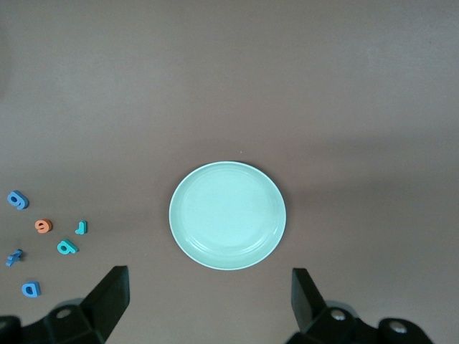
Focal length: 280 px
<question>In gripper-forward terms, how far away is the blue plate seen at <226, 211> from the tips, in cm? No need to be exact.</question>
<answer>That'd be 32 cm.</answer>
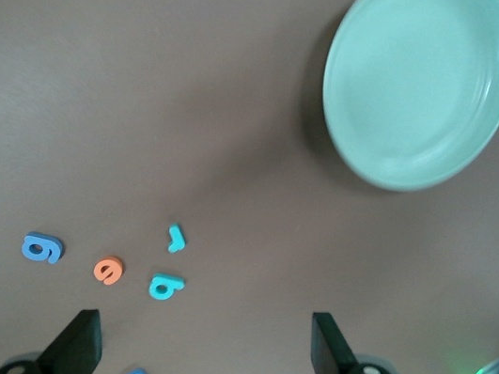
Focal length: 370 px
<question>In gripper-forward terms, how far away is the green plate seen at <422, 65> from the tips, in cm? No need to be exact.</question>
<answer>That'd be 20 cm.</answer>
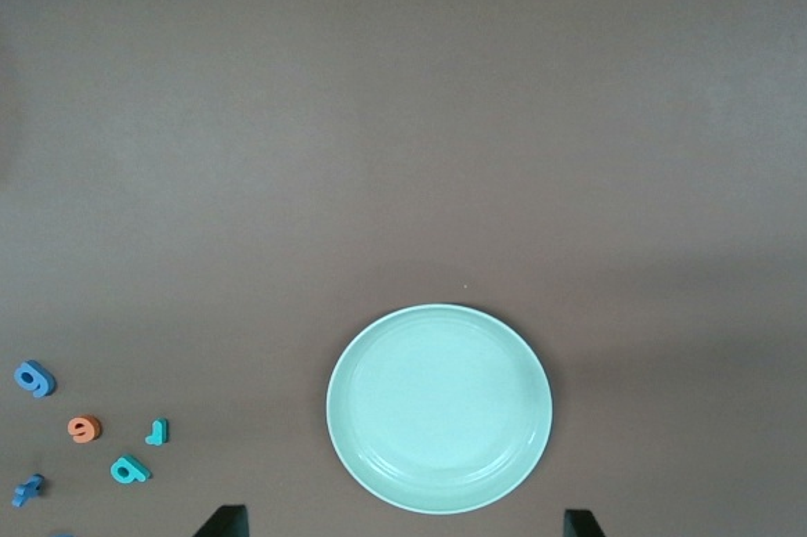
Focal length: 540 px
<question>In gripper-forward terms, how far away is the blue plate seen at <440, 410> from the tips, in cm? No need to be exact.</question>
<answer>That'd be 33 cm.</answer>
